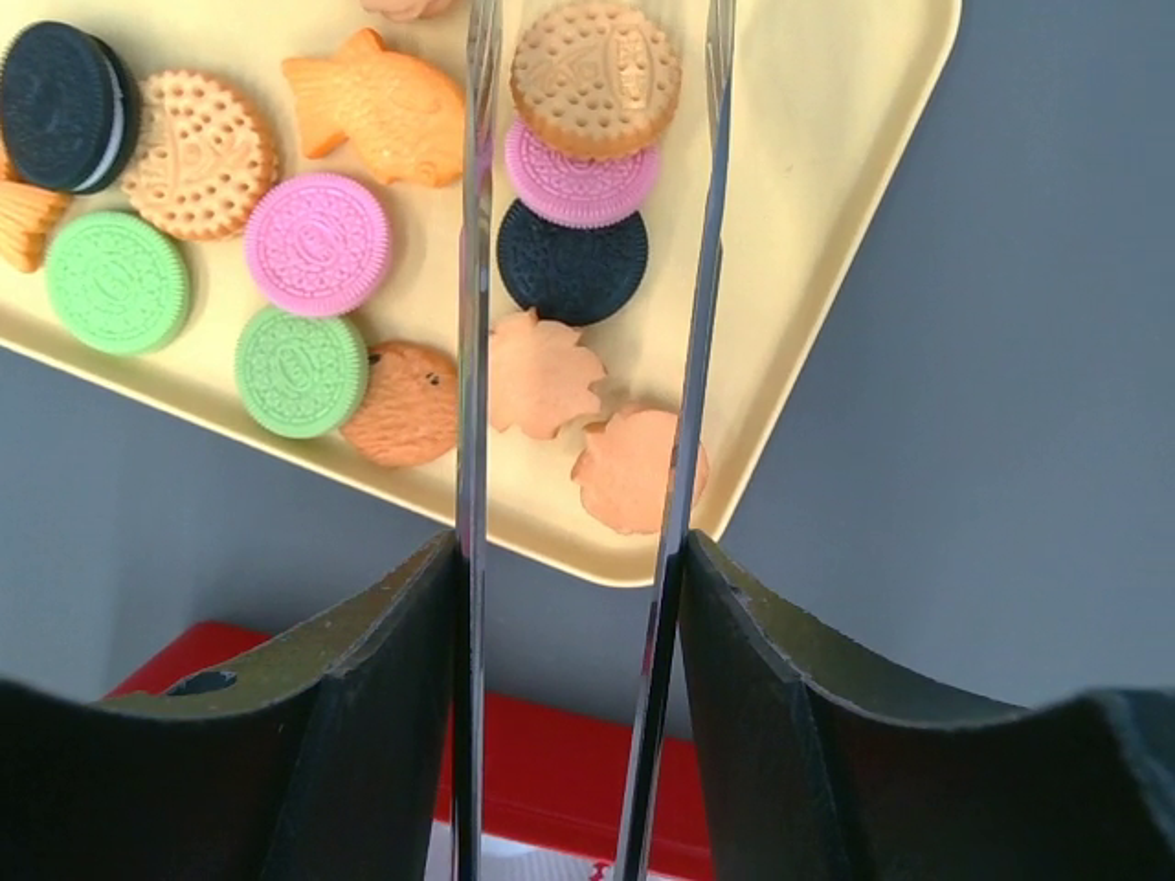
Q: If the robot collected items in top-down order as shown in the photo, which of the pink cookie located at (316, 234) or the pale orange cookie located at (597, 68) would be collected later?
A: the pink cookie
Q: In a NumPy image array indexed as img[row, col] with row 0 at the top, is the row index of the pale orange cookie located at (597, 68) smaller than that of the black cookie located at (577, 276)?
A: yes
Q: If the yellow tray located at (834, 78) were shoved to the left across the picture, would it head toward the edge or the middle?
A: the middle
